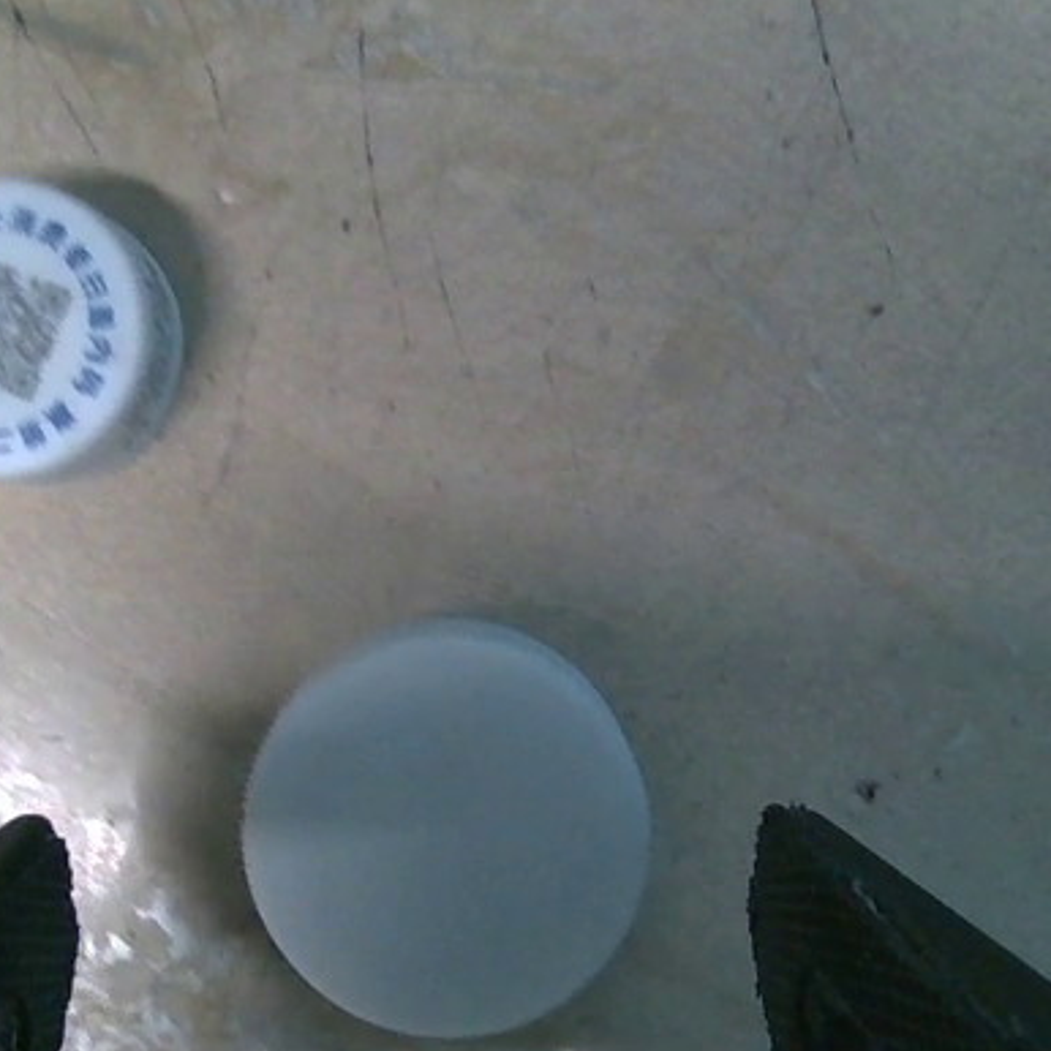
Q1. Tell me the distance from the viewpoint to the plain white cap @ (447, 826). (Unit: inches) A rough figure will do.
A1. That's 4 inches.

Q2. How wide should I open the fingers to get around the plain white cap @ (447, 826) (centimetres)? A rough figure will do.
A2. Somewhere near 4 centimetres.

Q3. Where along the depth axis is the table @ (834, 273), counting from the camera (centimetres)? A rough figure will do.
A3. It's about 11 centimetres away.

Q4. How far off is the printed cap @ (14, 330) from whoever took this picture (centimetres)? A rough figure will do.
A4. Maybe 10 centimetres.

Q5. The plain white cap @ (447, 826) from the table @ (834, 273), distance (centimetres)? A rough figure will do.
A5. 7 centimetres or so.

